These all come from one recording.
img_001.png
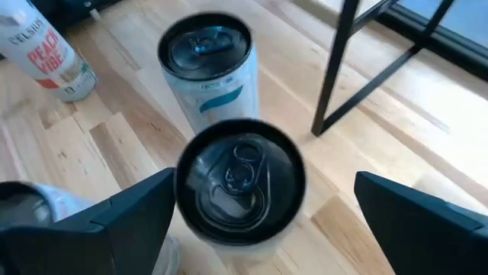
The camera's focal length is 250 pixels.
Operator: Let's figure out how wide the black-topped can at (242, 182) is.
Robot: approximately 5.2 centimeters
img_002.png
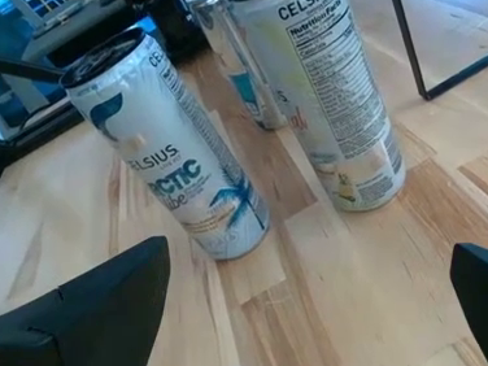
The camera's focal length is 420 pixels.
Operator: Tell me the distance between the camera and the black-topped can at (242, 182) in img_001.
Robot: approximately 9.9 centimeters
